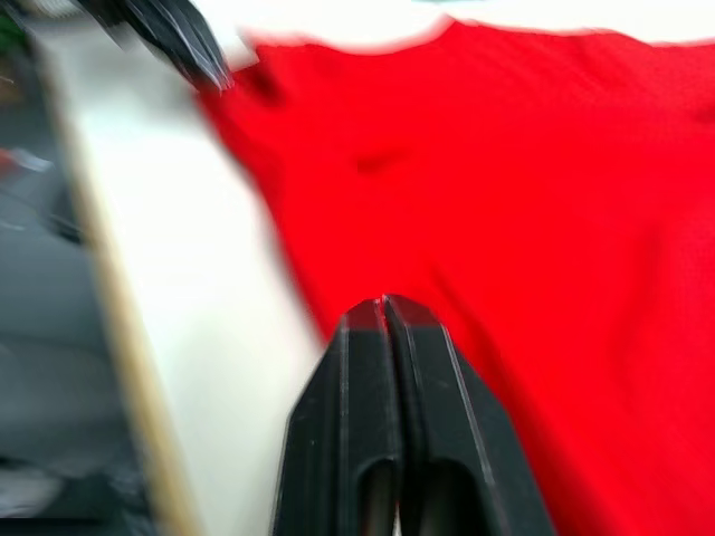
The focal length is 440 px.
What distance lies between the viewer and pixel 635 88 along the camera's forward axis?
279mm

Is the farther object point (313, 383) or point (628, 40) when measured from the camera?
point (628, 40)

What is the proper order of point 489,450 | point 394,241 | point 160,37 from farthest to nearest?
point 160,37 > point 394,241 > point 489,450

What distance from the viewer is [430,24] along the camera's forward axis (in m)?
0.346

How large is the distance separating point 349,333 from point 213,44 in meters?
0.243

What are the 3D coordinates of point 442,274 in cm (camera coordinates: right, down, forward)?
(3.0, 0.3, 16.0)

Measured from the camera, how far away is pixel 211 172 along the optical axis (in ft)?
0.714

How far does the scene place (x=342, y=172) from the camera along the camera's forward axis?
20.9cm

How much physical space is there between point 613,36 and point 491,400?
0.364 metres

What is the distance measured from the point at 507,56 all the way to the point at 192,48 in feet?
0.697

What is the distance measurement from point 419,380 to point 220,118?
0.224m

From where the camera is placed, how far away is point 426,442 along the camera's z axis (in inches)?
2.23

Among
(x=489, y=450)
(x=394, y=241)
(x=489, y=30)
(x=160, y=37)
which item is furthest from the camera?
(x=489, y=30)

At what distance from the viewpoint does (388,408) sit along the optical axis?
2.39 inches

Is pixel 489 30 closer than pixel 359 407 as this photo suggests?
No

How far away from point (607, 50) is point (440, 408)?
1.132 feet

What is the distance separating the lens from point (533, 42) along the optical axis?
0.323 meters

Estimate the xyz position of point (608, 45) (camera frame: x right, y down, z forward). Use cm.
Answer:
(18.0, -15.9, 31.5)

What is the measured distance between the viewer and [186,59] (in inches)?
9.58

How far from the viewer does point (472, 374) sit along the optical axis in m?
0.067

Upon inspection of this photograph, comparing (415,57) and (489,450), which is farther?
(415,57)

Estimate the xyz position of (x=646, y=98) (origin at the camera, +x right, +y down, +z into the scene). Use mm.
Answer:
(178, -103, 270)

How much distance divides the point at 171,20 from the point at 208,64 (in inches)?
1.11
